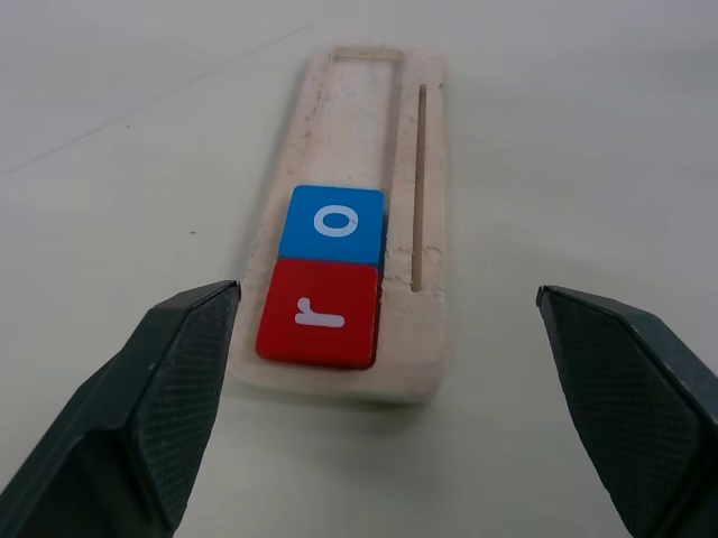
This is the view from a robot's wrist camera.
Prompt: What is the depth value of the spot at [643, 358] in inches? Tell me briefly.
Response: Approximately 2.6 in.

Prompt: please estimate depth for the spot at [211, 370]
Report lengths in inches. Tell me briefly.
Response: Close to 3.3 in.

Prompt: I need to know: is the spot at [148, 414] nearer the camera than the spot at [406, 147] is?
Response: yes

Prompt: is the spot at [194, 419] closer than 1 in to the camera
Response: no

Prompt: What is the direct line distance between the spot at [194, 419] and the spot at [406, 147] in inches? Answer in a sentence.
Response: They're about 5.2 in apart.

